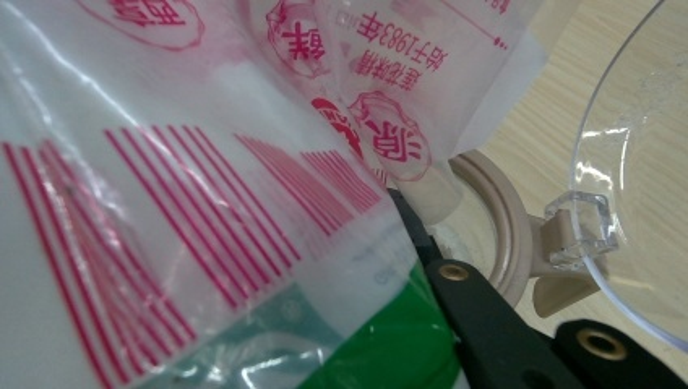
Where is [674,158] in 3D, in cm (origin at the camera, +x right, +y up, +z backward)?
(21.0, 2.3, -22.3)

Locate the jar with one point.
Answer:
(495, 235)

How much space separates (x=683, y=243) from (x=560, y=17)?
20.4cm

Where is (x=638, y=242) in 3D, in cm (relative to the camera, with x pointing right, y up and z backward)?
(16.7, -2.7, -19.8)

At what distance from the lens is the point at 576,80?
0.853 ft

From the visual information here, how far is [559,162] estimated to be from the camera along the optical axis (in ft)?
0.742

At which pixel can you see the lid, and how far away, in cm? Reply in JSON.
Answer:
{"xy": [641, 162], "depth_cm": 22.2}

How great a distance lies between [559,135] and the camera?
0.237 metres

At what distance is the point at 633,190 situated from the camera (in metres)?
0.214

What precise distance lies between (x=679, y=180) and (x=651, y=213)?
1.28 inches

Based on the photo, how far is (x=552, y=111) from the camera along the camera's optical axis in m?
0.247

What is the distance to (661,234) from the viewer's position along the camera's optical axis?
0.653 ft

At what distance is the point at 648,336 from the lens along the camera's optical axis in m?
0.176

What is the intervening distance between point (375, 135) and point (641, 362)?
3.51 inches

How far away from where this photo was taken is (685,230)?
0.199 m
